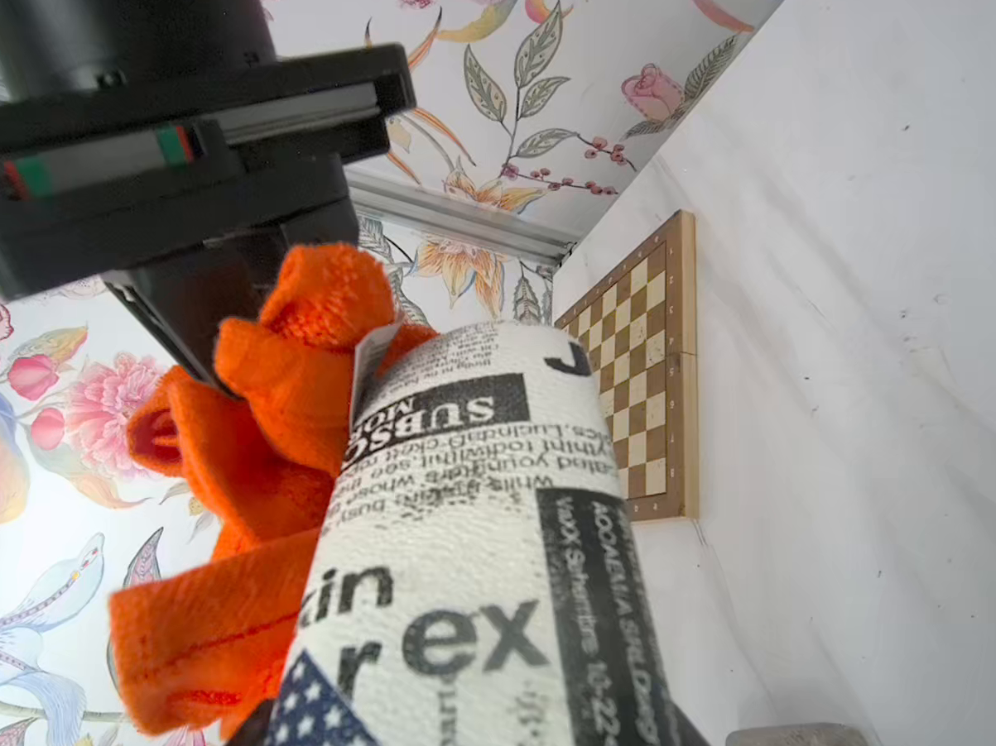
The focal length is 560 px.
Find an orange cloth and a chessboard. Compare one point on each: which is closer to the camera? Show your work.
Orange cloth: pixel (201, 629), depth ≈ 11.1 cm
Chessboard: pixel (632, 322), depth ≈ 51.1 cm
Compare the depths: 11.1 < 51.1
Closer to the camera: orange cloth
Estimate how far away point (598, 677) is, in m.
0.065
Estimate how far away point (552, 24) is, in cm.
51.9
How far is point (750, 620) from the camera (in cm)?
34.9
